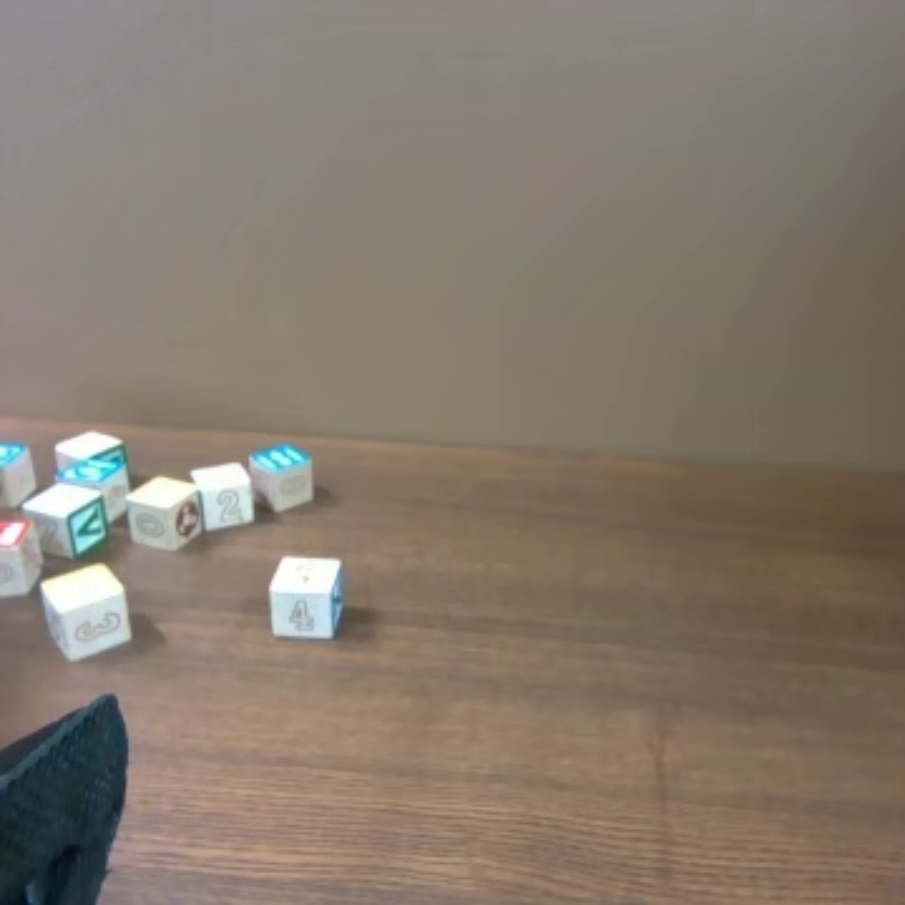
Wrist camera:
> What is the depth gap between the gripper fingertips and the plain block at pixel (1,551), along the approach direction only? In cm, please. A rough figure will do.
Approximately 28 centimeters
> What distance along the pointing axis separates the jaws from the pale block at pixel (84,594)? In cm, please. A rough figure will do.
Approximately 25 centimeters
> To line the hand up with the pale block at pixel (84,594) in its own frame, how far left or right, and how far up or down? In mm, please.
208 millimeters left and 150 millimeters down
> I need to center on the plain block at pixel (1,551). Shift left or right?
Left
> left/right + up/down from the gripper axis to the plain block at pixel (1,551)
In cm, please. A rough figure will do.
27 centimeters left and 15 centimeters down
